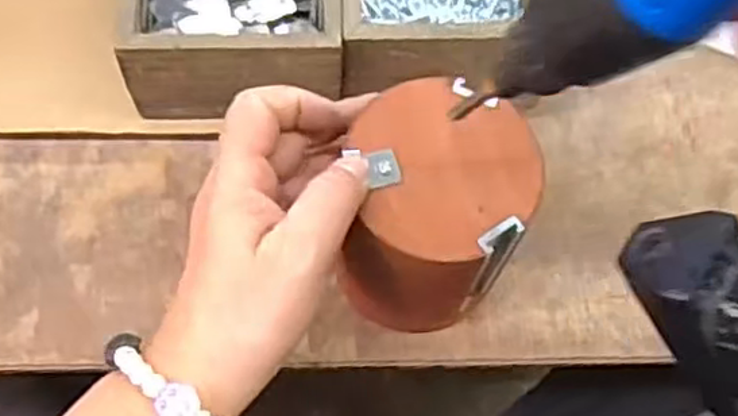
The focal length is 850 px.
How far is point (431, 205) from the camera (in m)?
0.329
